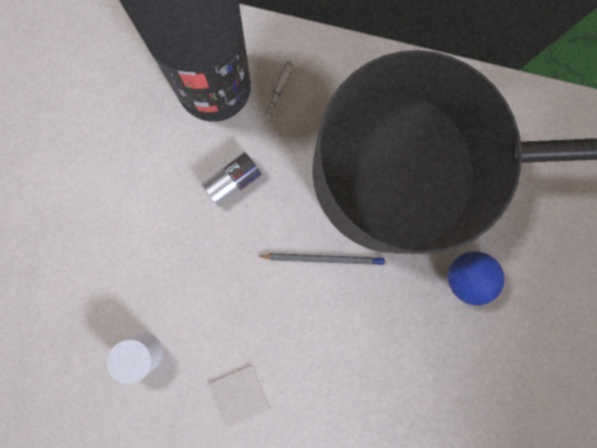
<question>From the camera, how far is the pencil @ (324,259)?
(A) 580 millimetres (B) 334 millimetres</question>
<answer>(A)</answer>
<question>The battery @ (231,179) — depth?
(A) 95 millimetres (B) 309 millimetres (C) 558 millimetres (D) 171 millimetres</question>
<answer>(C)</answer>
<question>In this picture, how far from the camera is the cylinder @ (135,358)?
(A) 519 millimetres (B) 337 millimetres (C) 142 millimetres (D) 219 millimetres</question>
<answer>(A)</answer>
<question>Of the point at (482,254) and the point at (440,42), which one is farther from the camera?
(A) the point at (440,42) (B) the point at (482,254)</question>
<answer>(A)</answer>
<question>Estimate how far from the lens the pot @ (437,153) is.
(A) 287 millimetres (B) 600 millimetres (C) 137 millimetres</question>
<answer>(B)</answer>
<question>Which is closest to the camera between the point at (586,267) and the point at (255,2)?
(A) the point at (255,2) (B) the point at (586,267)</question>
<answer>(B)</answer>
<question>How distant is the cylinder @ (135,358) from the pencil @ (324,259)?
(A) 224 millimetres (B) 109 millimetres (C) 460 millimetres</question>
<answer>(A)</answer>
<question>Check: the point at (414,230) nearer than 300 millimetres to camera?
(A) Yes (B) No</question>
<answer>(B)</answer>
